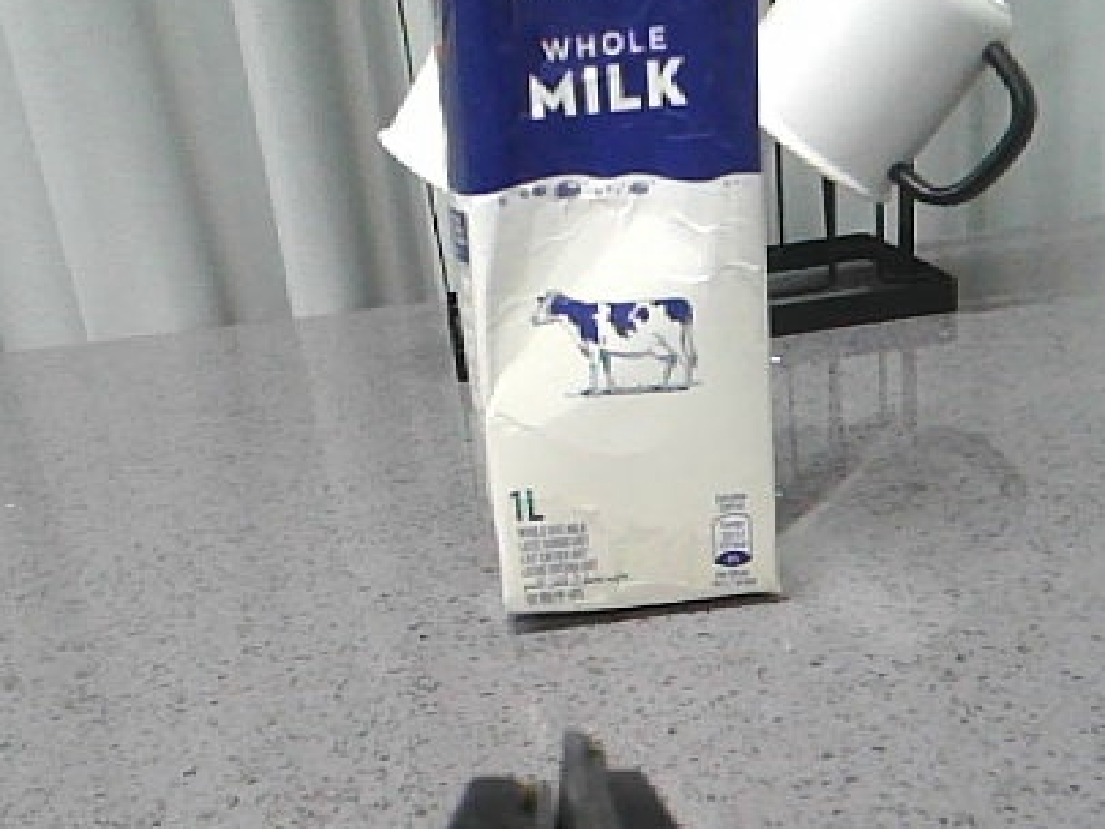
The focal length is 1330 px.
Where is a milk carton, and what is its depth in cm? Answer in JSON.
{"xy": [596, 74], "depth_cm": 30.6}
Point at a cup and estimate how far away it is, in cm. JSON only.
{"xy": [877, 47], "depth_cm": 53.1}
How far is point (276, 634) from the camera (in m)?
0.38
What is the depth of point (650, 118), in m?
0.31
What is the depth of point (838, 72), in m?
0.54
